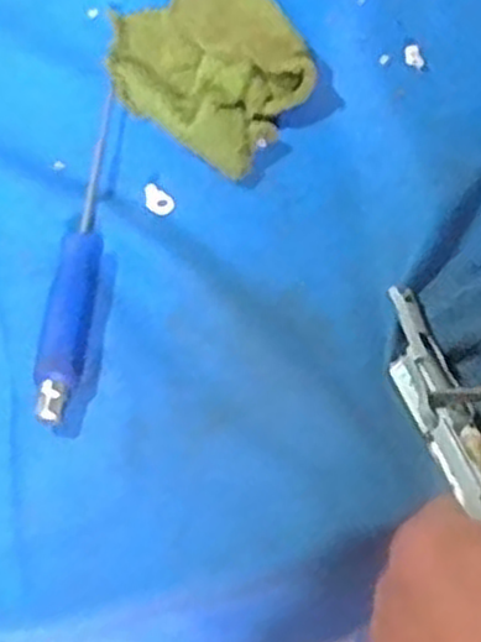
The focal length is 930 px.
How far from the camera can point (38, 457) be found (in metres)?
0.383

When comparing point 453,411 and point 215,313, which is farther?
point 215,313

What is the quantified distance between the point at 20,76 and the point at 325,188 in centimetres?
18.1

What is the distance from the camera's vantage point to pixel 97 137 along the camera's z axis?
471 mm

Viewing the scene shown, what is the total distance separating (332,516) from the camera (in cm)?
37.1

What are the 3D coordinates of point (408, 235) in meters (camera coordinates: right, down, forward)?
(0.076, -0.039, 0.419)

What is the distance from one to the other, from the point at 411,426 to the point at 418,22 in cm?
23.9

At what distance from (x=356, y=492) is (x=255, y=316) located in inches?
3.43

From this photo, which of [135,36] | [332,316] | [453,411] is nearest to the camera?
[453,411]

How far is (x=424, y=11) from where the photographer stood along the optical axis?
19.91 inches

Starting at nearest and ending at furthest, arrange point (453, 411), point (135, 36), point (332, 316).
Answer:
1. point (453, 411)
2. point (332, 316)
3. point (135, 36)

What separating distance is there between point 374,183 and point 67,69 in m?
0.179

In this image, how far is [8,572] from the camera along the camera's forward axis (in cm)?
36.3

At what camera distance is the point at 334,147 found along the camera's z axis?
44.9cm

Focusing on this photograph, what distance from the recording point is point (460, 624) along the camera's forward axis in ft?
1.001

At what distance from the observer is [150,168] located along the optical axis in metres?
0.460

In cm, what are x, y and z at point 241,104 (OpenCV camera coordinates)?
(0.1, -10.9, 46.5)

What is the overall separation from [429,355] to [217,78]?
0.619 ft

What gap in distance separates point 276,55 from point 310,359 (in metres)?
0.165

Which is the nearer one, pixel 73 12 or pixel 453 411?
pixel 453 411

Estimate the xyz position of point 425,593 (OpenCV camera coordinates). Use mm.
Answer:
(64, 93, 321)

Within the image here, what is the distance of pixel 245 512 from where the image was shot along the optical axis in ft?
1.218

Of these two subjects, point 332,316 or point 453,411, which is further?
point 332,316
